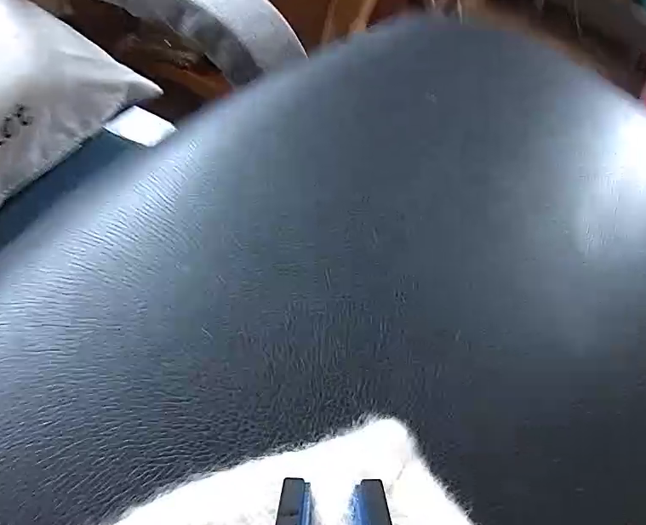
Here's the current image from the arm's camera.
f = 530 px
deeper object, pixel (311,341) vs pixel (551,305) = pixel (551,305)
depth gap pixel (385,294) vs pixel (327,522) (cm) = 7.6
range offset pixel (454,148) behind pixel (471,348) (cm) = 7.6
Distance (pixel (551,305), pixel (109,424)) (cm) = 17.4
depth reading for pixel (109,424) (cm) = 14.1
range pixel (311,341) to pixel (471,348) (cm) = 5.8
